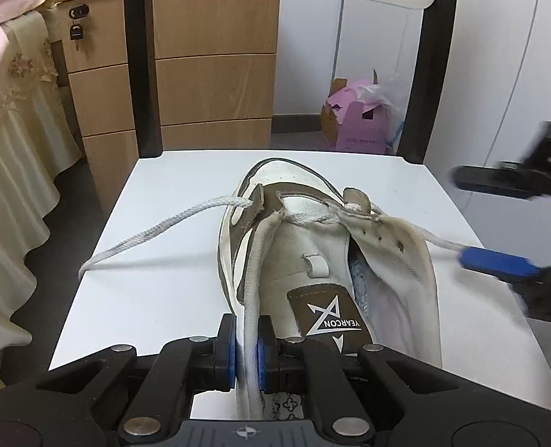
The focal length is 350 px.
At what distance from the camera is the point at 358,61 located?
96.3 cm

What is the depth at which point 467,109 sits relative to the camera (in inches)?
22.73

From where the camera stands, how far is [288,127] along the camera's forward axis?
124.8cm

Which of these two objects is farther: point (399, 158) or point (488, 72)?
point (488, 72)

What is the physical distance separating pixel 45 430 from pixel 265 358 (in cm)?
6.5

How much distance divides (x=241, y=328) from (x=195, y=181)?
9.70 inches

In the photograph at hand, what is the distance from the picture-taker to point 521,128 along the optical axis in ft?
1.497

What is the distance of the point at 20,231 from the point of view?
515 millimetres

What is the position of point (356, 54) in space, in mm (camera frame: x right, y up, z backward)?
(250, 511, -968)

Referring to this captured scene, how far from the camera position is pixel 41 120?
63.1 centimetres

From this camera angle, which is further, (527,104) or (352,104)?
(352,104)

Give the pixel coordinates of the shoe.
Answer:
[325,263]

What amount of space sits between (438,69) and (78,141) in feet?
2.695

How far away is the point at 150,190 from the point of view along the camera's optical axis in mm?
330

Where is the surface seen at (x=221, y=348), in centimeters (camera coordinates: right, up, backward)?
(-1.6, -3.8, -10.3)

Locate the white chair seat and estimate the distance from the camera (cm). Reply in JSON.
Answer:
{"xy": [165, 292], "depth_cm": 24.4}

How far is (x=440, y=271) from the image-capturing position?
0.909ft

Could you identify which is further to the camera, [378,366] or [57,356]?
[57,356]

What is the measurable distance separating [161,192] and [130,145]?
16.71 inches
